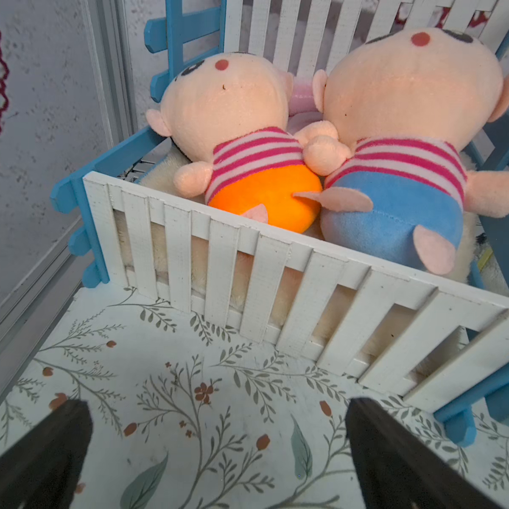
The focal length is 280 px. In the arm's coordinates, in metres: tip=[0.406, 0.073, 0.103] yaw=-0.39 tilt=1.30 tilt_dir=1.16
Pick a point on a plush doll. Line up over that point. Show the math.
Plush doll: pixel (413, 92)
Where the gripper would land: (215, 484)
Error right in the picture ≈ 0.116 m
Error up in the picture ≈ 0.158 m
Picture right, in the arm's axes = (cos(yaw), sin(yaw)) = (cos(-0.39), sin(-0.39)) = (0.925, -0.380)
Picture up, in the arm's axes = (-sin(yaw), cos(yaw)) = (0.380, 0.925)
Move = error right · picture right + error up · picture up = 0.116 · (0.925, -0.380) + 0.158 · (0.380, 0.925) = (0.167, 0.102) m
New position = tip + move = (0.406, 0.073) + (0.167, 0.102) = (0.573, 0.175) m
Length of the move = √(0.167² + 0.102²) = 0.196 m
Lined up before the move (within 0.02 m)? 0.196 ≥ 0.02, so no
